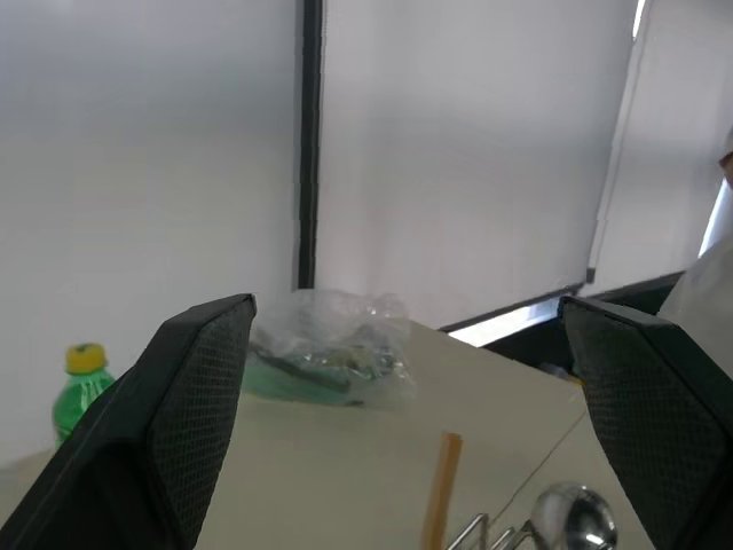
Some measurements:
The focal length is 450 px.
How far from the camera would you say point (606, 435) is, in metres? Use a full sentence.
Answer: The distance between the lens and point (606, 435) is 0.08m.
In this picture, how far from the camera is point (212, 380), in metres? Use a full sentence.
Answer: The distance between the lens and point (212, 380) is 0.08m.
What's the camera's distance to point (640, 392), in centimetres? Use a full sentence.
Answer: The distance from the camera to point (640, 392) is 7cm.
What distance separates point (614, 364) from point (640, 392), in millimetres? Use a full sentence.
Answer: A string stretched from point (614, 364) to point (640, 392) would measure 8mm.
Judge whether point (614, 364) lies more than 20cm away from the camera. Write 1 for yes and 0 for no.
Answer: 0
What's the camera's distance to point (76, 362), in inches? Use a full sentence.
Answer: The range from the camera to point (76, 362) is 16in.
